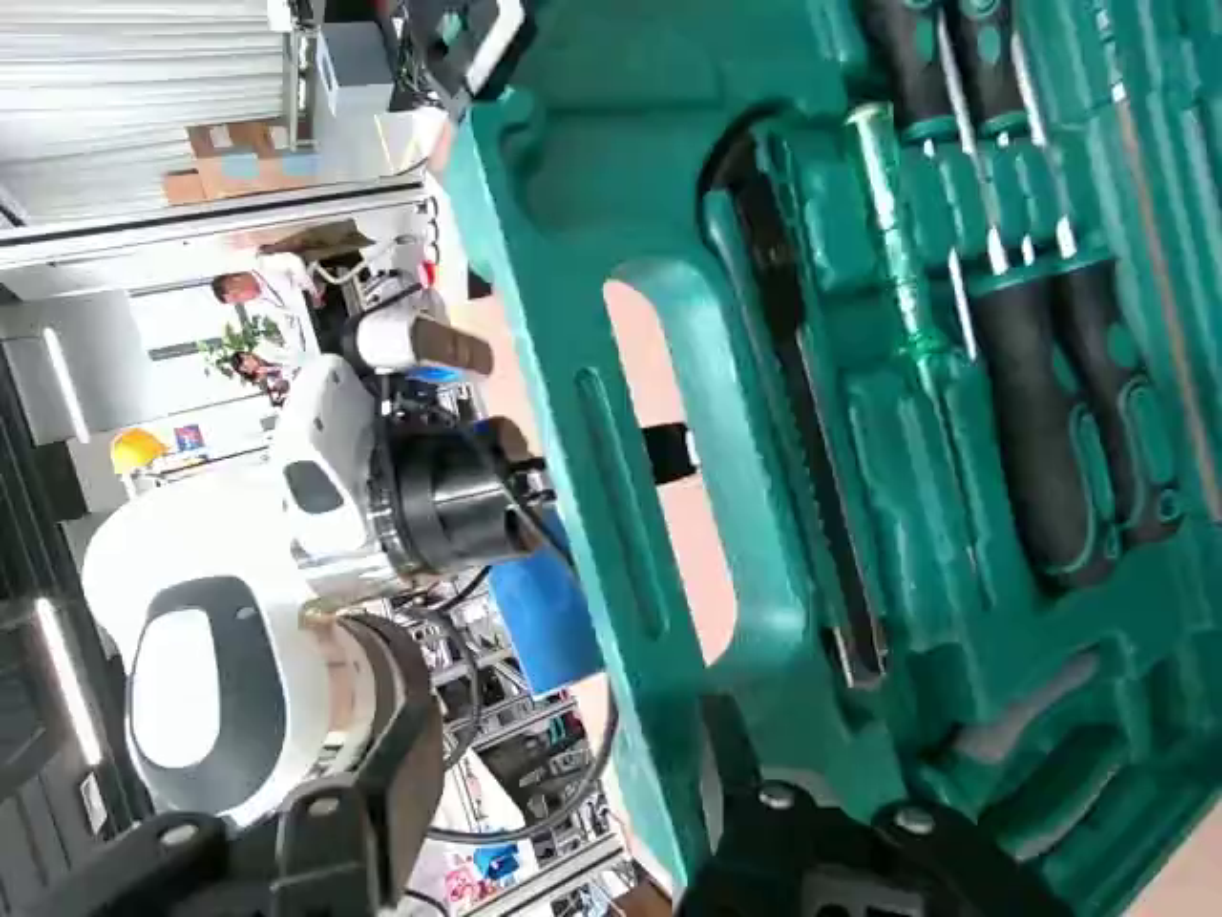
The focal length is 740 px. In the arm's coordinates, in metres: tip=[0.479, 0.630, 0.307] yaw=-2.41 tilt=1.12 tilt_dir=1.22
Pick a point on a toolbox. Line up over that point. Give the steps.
Toolbox: pixel (919, 237)
Spot straight below the gripper: (740, 646)
Error right in the picture ≈ -0.035 m, ignoring height (the point only appears right of the landing spot because of the viewpoint)
Error up in the picture ≈ 0.077 m
Picture right, in the arm's axes = (cos(yaw), sin(yaw)) = (cos(-2.41), sin(-2.41)) = (-0.744, -0.668)
Picture up, in the arm's axes = (-sin(yaw), cos(yaw)) = (0.668, -0.744)
Move = error right × picture right + error up × picture up = -0.035 × (-0.744, -0.668) + 0.077 × (0.668, -0.744) = (0.077, -0.034) m
New position = tip + move = (0.479, 0.630) + (0.077, -0.034) = (0.556, 0.596) m
Distance to move = √(0.077² + (-0.034)²) = 0.084 m
Already lined up (within 0.02 m)? 0.084 ≥ 0.02, so no
